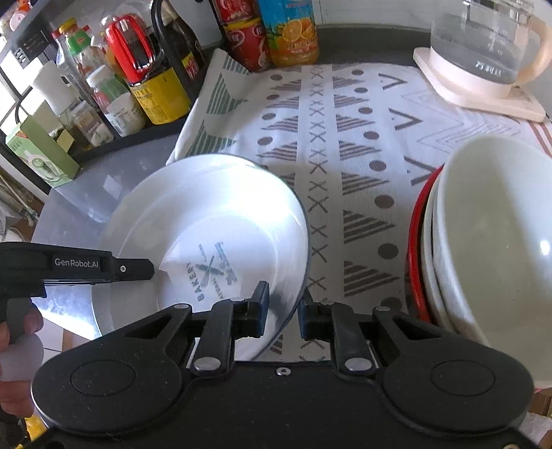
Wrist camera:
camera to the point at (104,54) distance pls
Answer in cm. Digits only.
24.0
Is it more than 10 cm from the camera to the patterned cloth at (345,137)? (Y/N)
Y
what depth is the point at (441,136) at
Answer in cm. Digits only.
24.8
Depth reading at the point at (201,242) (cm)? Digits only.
20.3
